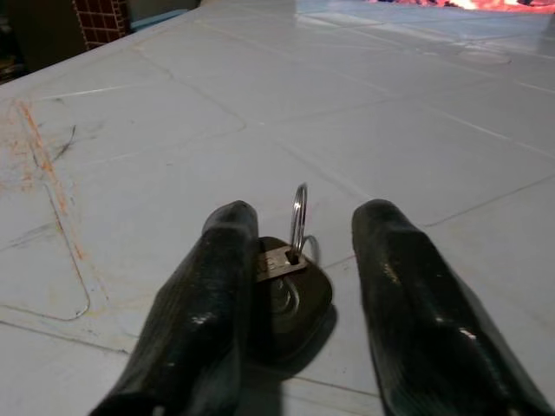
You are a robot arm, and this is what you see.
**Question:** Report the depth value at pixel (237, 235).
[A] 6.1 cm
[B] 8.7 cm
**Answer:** [B]

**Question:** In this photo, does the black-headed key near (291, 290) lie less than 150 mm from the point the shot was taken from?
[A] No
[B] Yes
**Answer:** [B]

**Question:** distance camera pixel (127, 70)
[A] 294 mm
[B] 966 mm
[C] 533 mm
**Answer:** [A]

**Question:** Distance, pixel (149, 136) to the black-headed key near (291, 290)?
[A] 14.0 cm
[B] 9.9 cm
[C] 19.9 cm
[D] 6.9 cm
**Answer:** [A]

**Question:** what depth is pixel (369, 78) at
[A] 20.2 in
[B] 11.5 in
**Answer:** [B]

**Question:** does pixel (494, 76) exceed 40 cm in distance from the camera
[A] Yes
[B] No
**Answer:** [B]

